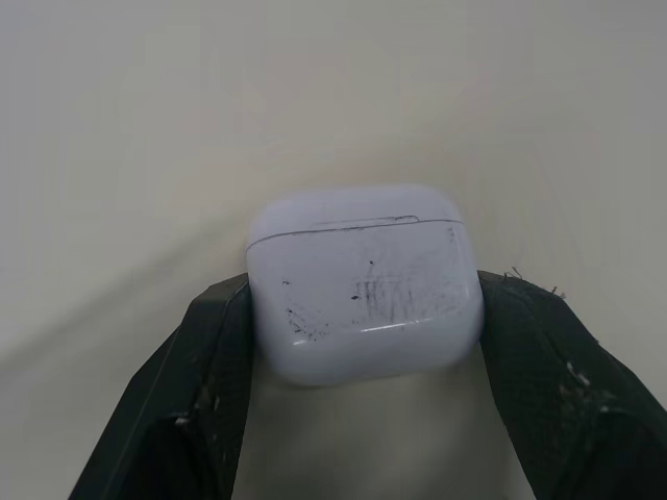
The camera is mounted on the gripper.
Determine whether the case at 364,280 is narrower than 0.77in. no
